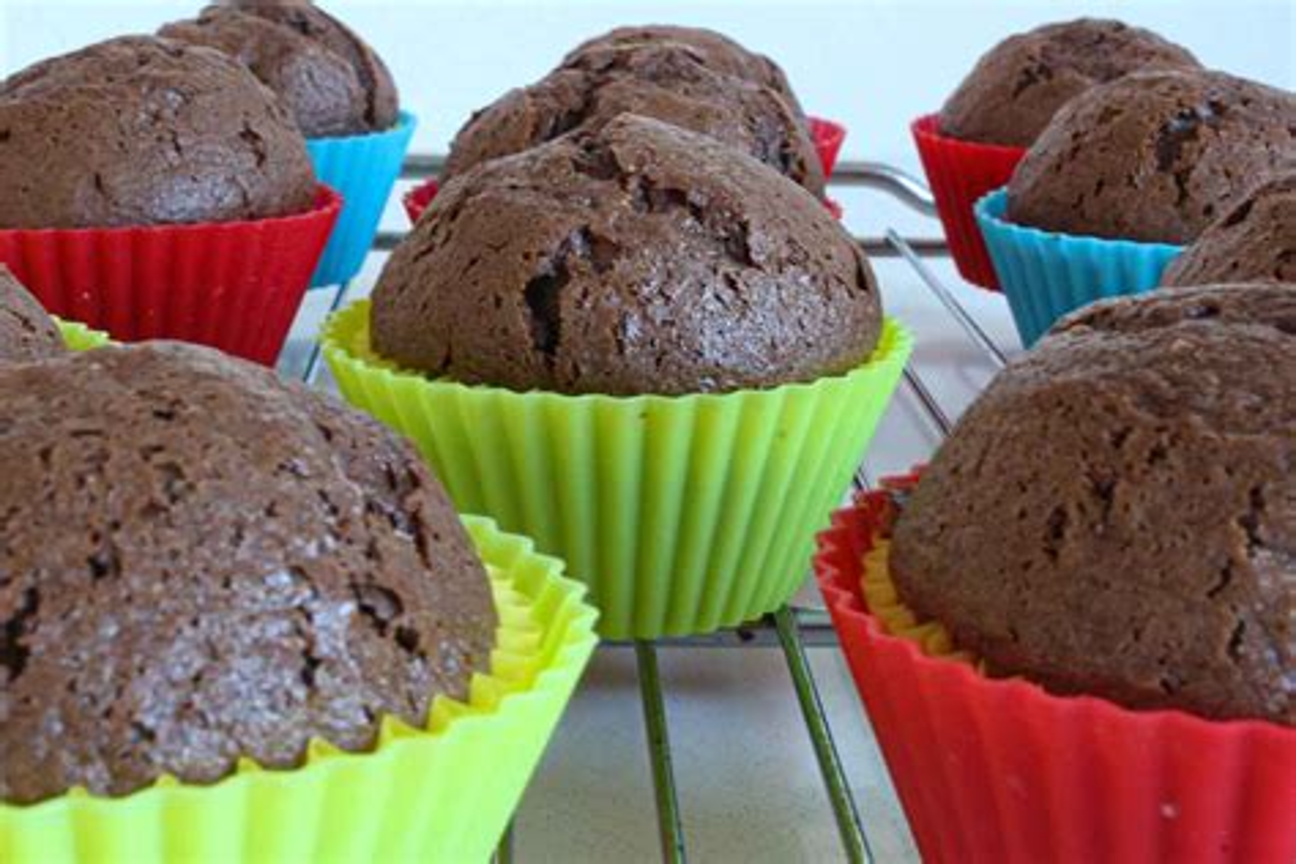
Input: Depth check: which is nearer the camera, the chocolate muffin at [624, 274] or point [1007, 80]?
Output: The chocolate muffin at [624, 274].
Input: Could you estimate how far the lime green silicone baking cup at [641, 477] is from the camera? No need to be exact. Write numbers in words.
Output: Three hundred ninety-one millimetres.
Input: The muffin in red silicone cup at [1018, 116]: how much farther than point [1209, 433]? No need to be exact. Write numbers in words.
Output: Two hundred nineteen millimetres.
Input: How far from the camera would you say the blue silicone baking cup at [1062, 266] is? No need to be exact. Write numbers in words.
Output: Four hundred seventy-one millimetres.
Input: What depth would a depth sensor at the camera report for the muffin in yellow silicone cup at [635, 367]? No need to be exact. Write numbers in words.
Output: Three hundred eighty-eight millimetres.
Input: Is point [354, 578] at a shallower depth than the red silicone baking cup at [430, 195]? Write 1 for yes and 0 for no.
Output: 1
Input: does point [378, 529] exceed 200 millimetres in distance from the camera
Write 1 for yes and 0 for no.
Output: 1
